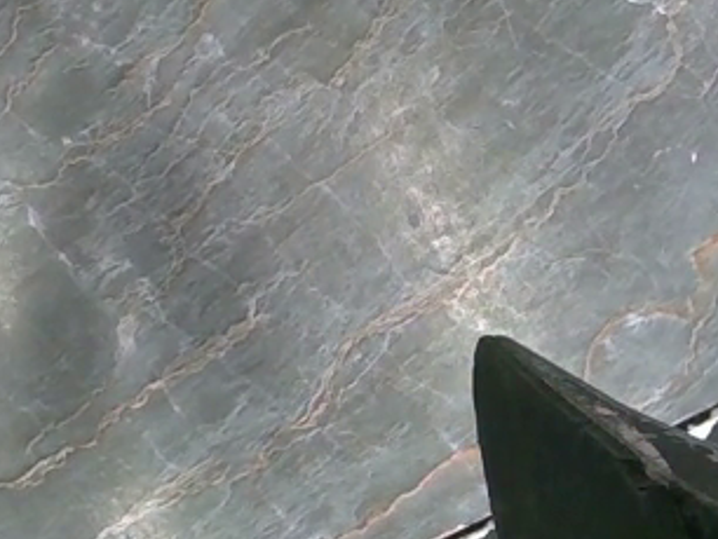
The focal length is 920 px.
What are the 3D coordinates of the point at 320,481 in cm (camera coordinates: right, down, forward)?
(-1.0, 5.4, 23.5)

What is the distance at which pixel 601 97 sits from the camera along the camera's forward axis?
0.778ft

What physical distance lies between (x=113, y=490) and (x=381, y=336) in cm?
7.7

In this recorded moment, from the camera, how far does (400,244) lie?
0.759 ft

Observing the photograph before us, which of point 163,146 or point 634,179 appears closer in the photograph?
point 163,146

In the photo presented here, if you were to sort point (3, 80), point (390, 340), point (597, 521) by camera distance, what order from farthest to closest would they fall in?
1. point (390, 340)
2. point (3, 80)
3. point (597, 521)

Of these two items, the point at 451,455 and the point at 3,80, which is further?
the point at 451,455

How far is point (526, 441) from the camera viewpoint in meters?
0.127

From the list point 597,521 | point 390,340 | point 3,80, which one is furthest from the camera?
point 390,340

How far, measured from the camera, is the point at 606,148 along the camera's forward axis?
239mm

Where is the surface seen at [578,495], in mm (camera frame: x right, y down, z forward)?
(25, 26, 109)

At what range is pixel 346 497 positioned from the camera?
0.237 metres

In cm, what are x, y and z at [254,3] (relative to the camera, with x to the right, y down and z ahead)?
(-2.5, -6.4, 21.6)

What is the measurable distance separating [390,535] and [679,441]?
0.146 metres

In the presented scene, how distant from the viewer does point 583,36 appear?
9.22 inches

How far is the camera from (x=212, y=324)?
22.4cm

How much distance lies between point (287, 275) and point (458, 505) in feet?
0.247

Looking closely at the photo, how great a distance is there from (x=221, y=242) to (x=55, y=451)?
6.6 cm

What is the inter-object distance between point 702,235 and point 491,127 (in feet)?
0.206

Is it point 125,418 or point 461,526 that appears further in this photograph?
point 461,526

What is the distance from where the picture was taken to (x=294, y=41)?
0.219 metres

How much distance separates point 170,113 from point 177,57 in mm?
14

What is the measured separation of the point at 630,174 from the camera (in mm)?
241
